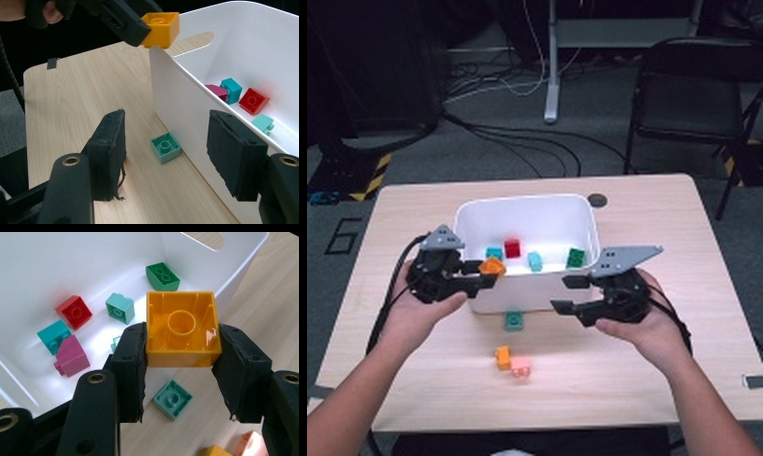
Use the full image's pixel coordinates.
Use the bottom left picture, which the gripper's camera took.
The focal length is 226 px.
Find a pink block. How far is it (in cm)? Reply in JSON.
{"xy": [71, 358], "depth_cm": 24.2}
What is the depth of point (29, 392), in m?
0.18
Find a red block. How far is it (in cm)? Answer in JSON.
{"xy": [77, 311], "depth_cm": 29.0}
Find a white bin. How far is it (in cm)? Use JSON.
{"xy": [6, 363], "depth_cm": 20.5}
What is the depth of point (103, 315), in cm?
31.4
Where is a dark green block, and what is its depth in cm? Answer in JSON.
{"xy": [164, 277], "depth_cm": 33.4}
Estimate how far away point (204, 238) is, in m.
0.44
